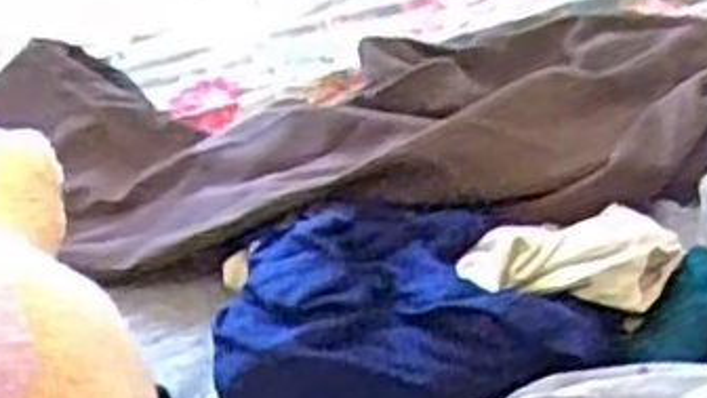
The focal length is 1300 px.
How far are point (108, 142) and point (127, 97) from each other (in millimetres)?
63

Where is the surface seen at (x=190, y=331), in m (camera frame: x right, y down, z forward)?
(-0.095, 0.077, 0.765)

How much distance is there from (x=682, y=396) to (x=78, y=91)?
0.524 m

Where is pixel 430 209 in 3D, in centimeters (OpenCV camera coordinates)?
(4.4, 0.6, 73.9)

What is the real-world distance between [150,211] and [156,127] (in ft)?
0.387

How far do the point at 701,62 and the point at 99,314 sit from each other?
0.450m

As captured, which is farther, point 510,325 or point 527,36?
point 527,36

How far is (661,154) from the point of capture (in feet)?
2.423

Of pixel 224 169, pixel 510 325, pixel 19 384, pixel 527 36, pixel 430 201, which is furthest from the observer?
pixel 527 36

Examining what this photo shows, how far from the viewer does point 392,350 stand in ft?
2.104

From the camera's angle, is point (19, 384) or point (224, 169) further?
point (224, 169)

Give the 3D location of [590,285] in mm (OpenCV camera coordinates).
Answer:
(122, 44, 663)

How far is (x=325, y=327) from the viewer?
0.660 meters

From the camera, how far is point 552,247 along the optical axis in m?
0.678

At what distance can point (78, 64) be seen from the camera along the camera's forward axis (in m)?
0.965

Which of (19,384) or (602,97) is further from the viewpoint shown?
(602,97)

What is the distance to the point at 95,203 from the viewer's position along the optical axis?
86.9 centimetres

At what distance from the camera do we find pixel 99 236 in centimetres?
84.1

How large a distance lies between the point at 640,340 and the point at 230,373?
0.211 meters

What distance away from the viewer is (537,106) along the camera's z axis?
766 mm

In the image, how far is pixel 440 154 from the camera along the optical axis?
2.431ft

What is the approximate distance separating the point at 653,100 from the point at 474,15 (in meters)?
0.296

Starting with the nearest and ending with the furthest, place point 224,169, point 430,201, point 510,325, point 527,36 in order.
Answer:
point 510,325 → point 430,201 → point 224,169 → point 527,36
